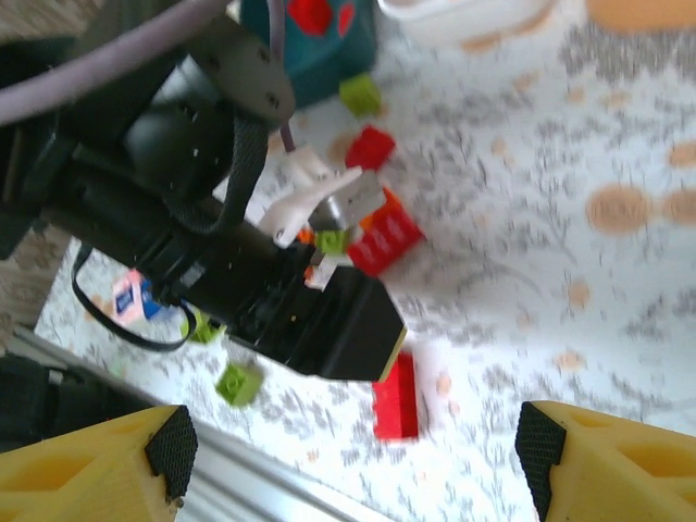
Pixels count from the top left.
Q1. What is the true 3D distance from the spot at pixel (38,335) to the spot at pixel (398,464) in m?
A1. Approximately 0.623 m.

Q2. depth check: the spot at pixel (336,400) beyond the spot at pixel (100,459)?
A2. yes

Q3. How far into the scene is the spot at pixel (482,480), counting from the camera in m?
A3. I'd estimate 0.289 m.

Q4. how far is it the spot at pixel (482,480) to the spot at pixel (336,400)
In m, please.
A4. roughly 0.130 m

